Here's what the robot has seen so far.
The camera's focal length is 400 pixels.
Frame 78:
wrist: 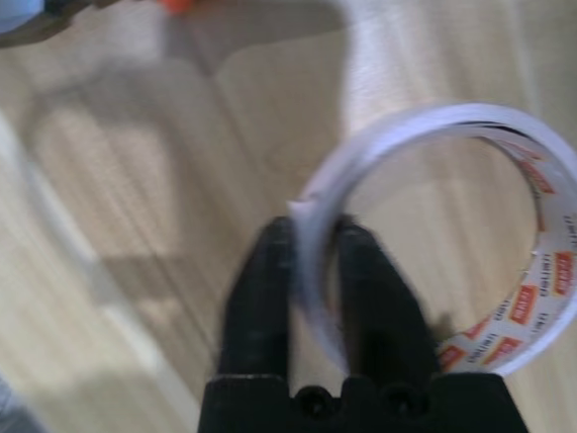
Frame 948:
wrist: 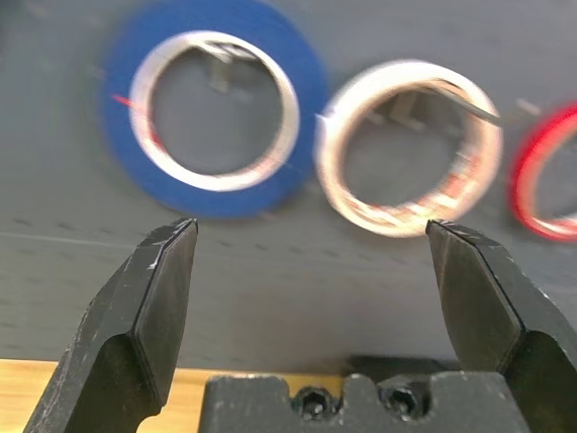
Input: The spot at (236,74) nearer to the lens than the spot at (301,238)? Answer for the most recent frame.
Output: Yes
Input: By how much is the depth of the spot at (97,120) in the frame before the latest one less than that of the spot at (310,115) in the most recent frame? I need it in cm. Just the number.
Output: 10.0
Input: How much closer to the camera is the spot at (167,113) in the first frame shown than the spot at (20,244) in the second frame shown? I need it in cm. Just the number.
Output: 14.2
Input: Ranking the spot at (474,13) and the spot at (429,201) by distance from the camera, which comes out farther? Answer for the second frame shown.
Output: spot at (429,201)
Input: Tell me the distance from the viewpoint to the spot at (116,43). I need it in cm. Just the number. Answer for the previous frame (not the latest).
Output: 10.1
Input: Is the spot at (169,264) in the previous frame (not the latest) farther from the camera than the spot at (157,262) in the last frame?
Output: Yes
